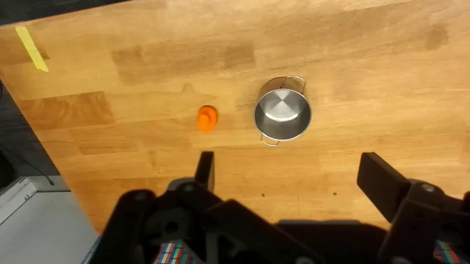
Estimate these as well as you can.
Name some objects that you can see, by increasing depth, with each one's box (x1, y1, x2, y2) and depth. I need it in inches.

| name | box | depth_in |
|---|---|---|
| small orange object | [198, 106, 217, 133] | 19.9 |
| stainless steel pot | [253, 76, 312, 146] | 20.0 |
| yellow tape strip | [15, 26, 49, 72] | 20.0 |

